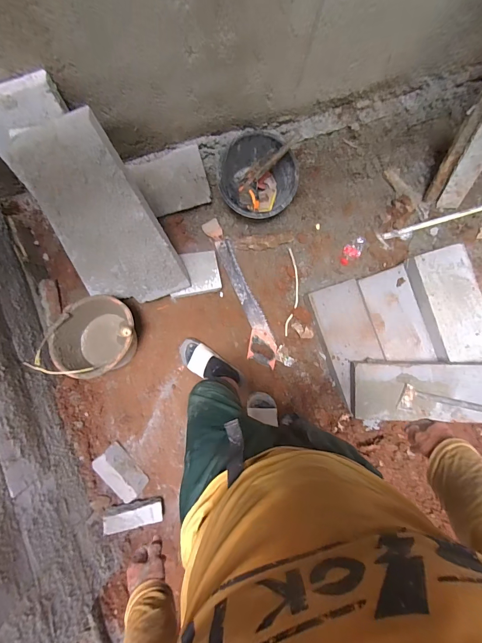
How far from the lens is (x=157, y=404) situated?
121.4cm

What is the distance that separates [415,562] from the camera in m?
0.213

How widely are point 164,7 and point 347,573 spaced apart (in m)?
1.020

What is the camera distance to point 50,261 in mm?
1304

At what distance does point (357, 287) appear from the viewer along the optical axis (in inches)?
48.59

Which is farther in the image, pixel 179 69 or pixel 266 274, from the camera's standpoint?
pixel 266 274

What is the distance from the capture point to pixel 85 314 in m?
1.127

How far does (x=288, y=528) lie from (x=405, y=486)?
38.50 inches

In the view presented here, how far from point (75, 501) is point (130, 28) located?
1.375 meters

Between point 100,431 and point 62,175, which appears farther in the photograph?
point 100,431

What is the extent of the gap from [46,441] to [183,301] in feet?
2.202

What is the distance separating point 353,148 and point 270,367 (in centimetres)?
94.0

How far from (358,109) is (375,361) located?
3.225ft

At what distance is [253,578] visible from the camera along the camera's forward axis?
0.824ft

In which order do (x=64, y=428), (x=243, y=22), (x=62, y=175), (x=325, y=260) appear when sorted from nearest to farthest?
(x=62, y=175) < (x=243, y=22) < (x=64, y=428) < (x=325, y=260)

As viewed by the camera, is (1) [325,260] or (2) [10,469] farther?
(1) [325,260]

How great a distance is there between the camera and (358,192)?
1.301 metres

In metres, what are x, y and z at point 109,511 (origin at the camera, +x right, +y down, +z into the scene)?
(-0.482, 0.697, 1.174)

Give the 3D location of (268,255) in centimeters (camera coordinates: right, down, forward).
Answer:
(11.3, -26.9, 130.2)

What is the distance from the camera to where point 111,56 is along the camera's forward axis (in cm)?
77.8

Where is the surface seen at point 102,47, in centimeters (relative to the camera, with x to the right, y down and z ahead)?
(-32.5, -64.2, 75.2)

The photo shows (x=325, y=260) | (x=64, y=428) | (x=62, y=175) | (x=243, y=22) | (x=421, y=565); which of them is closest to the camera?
(x=421, y=565)

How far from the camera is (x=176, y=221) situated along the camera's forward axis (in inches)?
50.68
